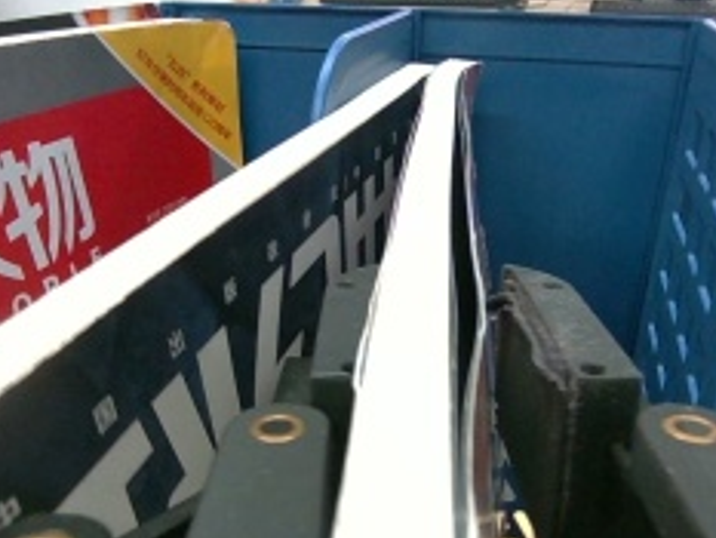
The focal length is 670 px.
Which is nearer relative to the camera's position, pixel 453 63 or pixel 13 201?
pixel 13 201

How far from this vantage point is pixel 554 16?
190 millimetres

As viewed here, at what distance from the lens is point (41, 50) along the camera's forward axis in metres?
0.16

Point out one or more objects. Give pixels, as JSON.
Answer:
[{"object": "dark-covered magazine", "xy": [198, 373]}]

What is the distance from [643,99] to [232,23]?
130 millimetres

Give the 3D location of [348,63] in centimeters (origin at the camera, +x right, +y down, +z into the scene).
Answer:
(-0.2, -4.4, 14.3)

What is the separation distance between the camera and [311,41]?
0.699ft

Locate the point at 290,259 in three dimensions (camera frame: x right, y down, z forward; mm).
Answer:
(-10, -1, 97)

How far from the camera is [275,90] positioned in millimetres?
222

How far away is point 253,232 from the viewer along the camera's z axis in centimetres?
8.4

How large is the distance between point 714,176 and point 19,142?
15.8 centimetres

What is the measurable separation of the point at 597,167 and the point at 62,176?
15.2cm

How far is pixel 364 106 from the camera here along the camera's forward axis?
0.14m

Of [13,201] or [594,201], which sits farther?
[594,201]

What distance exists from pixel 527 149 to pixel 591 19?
0.135ft

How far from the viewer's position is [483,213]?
22.2cm

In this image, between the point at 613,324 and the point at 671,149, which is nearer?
the point at 671,149

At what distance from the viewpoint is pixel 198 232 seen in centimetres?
7.4
